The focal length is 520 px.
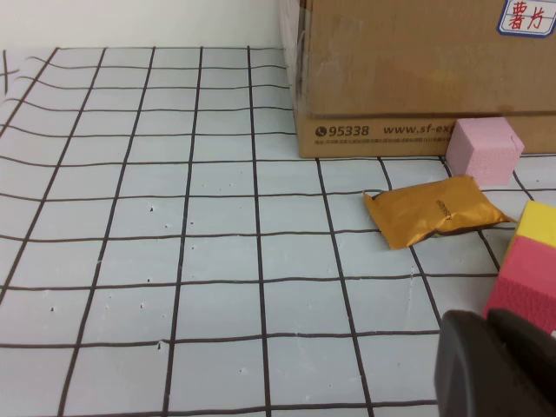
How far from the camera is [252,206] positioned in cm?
36.8

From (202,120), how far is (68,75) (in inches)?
6.19

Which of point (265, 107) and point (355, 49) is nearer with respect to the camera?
point (355, 49)

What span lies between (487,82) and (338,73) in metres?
0.105

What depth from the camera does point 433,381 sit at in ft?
0.880

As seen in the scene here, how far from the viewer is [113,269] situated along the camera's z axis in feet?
1.054

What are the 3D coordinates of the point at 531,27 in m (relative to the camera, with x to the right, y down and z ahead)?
(0.165, -0.122, 0.341)

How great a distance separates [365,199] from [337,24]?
11.6 cm

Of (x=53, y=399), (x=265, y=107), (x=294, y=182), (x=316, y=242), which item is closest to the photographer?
(x=53, y=399)

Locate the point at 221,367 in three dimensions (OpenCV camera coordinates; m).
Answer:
(-0.028, 0.078, 0.272)

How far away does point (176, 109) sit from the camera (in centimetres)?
46.4

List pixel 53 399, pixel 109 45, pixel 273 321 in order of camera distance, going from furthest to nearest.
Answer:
pixel 109 45, pixel 273 321, pixel 53 399

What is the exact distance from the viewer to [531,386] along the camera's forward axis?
82 mm

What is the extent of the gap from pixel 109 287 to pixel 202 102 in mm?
222

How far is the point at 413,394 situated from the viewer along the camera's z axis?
26.3cm

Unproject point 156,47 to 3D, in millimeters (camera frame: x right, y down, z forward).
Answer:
(-125, -178, 558)

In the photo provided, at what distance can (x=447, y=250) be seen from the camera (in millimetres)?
339

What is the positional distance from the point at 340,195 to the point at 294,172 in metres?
0.043

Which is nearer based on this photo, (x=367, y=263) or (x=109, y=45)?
(x=367, y=263)

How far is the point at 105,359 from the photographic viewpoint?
0.902 feet

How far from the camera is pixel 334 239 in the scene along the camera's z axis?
1.129ft

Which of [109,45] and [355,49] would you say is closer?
[355,49]

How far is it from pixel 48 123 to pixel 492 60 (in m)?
0.348
